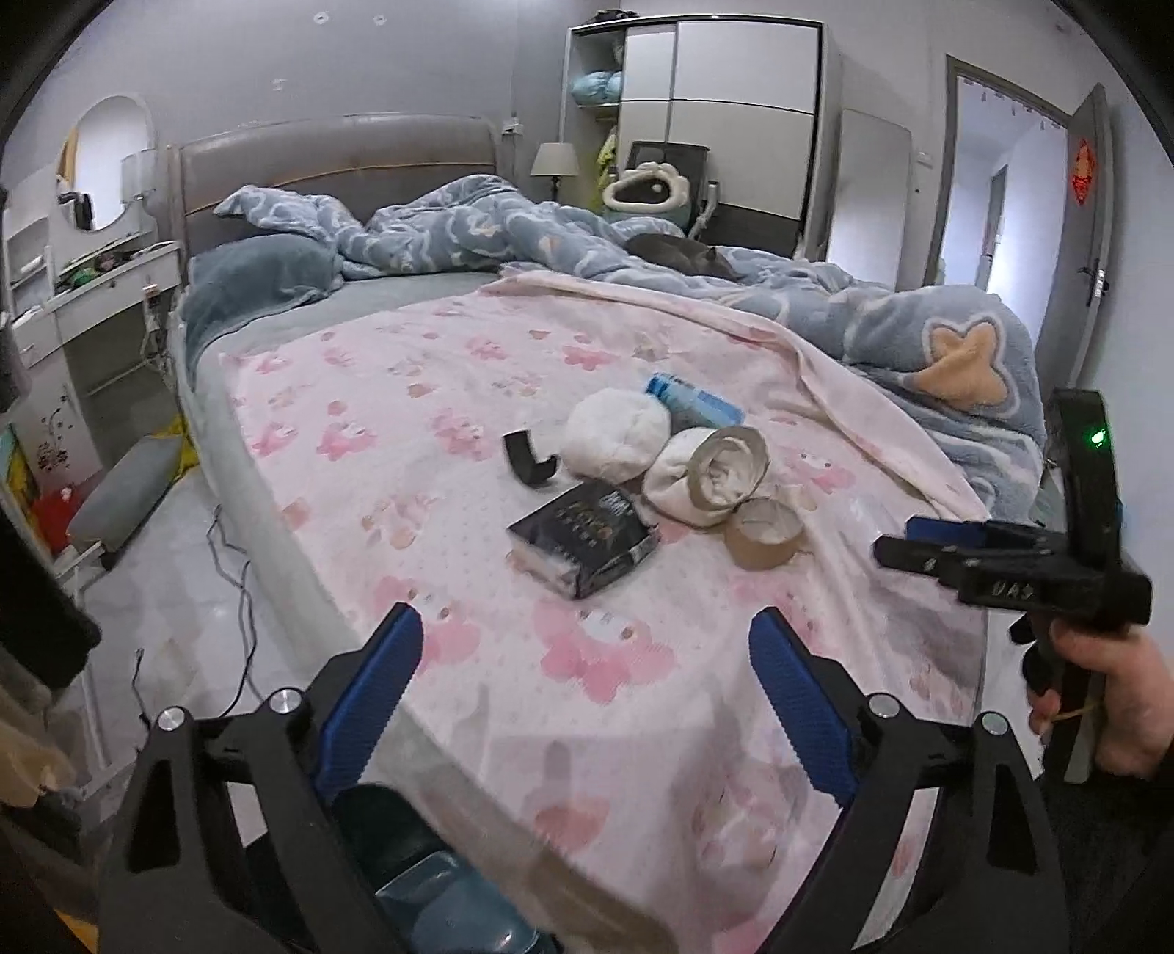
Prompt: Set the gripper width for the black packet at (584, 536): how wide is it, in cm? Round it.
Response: Just about 7 centimetres.

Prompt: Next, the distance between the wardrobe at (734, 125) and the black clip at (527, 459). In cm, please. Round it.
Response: Estimated: 229 centimetres.

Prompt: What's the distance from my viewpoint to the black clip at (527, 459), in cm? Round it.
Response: The black clip at (527, 459) sits about 31 centimetres away.

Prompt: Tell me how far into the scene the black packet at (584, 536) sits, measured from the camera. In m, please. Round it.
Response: It's about 0.24 metres away.

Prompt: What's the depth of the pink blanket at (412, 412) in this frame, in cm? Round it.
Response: Maybe 38 centimetres.

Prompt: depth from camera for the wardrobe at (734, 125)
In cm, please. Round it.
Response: Roughly 158 centimetres from the viewpoint.

